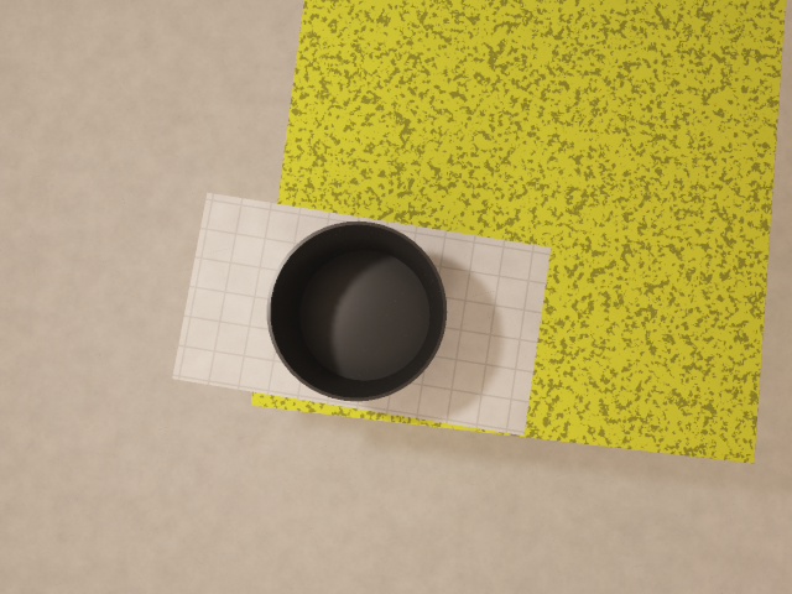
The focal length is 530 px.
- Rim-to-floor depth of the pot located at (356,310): 191 millimetres
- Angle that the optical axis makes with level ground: 86 degrees
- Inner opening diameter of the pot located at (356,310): 227 millimetres
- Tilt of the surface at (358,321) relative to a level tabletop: 0 degrees
